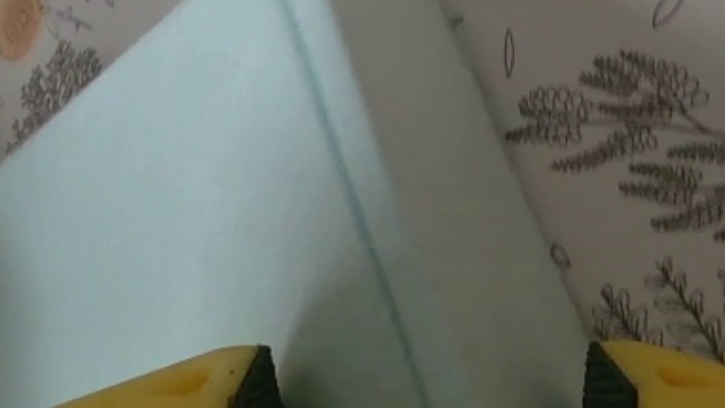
State the distance between the gripper fingertips and the box at pixel x=190, y=249. (in cm)
=> 4.2 cm.
